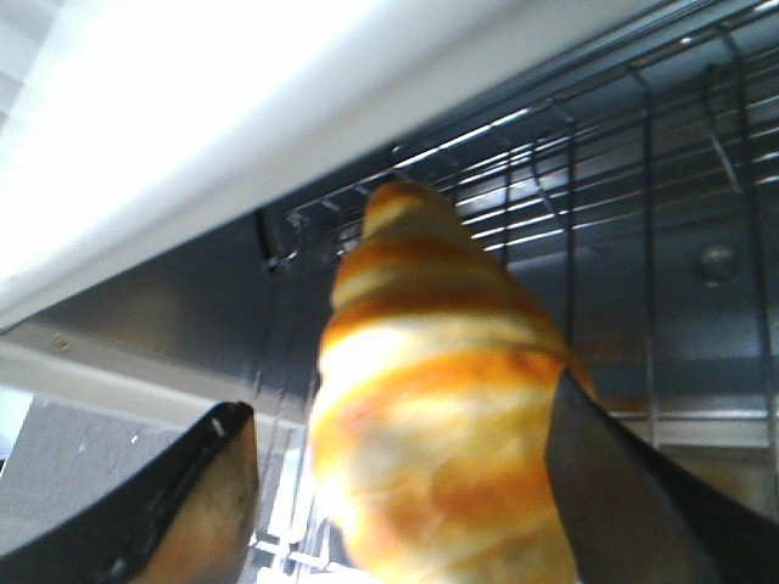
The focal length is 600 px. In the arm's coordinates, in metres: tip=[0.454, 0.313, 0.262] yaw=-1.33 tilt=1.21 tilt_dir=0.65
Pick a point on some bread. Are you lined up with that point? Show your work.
Bread: at (438, 415)
Spot straight below the gripper: (445, 458)
Error right in the image ~ 0.002 m
Error up in the image ~ 0.008 m
Image right, in the arm's axes = (cos(yaw), sin(yaw)) = (cos(-1.33), sin(-1.33)) = (0.238, -0.971)
Image up, in the arm's axes = (-sin(yaw), cos(yaw)) = (0.971, 0.238)
Move = error right * image right + error up * image up = 0.002 * (0.238, -0.971) + 0.008 * (0.971, 0.238) = (0.008, 0.000) m
New position = tip + move = (0.454, 0.313) + (0.008, 0.000) = (0.462, 0.313) m
Length of the move = sqrt(0.008**2 + 0.000**2) = 0.008 m
Lined up (within 0.02 m)? 0.008 < 0.02, so yes
